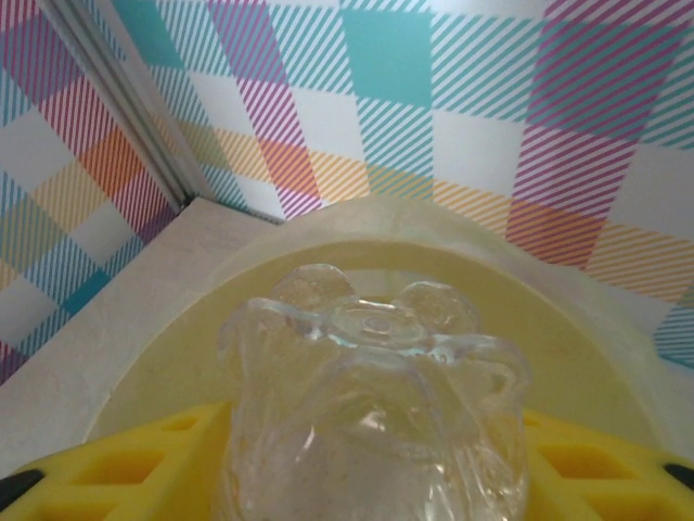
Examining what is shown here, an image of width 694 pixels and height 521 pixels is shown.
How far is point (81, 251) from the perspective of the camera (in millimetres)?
709

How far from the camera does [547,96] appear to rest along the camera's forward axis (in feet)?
1.129

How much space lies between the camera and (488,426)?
0.250 feet

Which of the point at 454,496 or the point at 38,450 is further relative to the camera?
the point at 38,450

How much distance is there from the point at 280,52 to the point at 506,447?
1.555 ft

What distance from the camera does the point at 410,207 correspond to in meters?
0.256

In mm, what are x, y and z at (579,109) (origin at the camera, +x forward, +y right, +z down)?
(338, 190, -122)

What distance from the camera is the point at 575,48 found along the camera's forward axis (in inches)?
12.12

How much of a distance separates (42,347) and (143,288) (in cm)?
16.5

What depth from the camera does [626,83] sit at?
307mm

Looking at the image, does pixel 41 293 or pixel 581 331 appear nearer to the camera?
pixel 581 331

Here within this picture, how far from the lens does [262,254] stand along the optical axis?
262 mm

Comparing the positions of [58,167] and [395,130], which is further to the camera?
[58,167]

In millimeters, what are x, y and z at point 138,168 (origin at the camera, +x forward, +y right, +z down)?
(751, -361, -165)

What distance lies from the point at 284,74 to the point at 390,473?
48.4 cm

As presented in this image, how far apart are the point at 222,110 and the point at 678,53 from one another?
49.8 cm

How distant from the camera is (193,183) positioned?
800 millimetres
